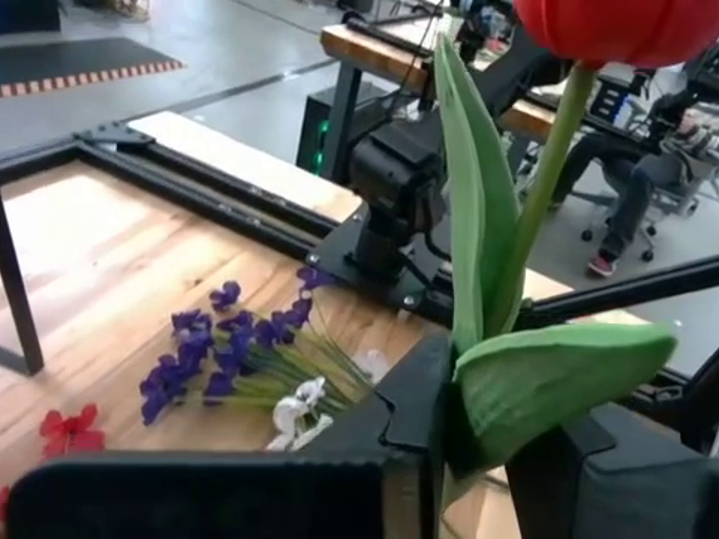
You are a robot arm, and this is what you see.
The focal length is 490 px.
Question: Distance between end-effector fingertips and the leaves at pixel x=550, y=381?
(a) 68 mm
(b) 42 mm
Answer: (b)

